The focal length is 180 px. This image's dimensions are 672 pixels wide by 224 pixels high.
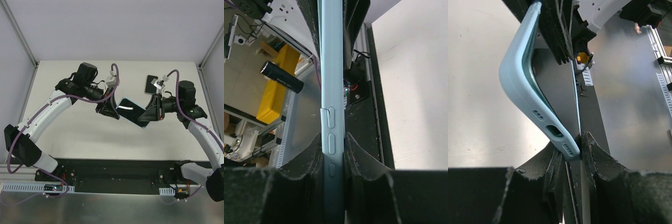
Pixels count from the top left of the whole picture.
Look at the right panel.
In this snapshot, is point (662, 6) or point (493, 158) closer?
point (493, 158)

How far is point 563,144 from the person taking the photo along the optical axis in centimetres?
9.7

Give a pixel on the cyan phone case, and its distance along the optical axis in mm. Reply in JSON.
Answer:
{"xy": [523, 89], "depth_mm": 72}

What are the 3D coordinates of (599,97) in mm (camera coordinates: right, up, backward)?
(122, 43, -553)

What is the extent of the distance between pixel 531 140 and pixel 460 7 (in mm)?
387

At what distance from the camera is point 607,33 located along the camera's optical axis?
0.676m

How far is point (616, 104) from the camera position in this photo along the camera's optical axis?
569 millimetres

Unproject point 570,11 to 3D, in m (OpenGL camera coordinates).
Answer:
(0.012, 0.106, -0.194)

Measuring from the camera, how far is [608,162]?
8.2cm

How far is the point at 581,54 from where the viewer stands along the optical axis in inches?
22.06

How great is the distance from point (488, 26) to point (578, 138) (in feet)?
1.610

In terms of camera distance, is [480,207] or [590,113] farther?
[590,113]

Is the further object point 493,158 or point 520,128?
point 520,128

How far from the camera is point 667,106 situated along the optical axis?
2.202ft

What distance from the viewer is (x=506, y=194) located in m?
0.032

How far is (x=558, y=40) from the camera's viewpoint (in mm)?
167

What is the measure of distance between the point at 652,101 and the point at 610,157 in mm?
639

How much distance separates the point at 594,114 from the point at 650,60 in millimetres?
406
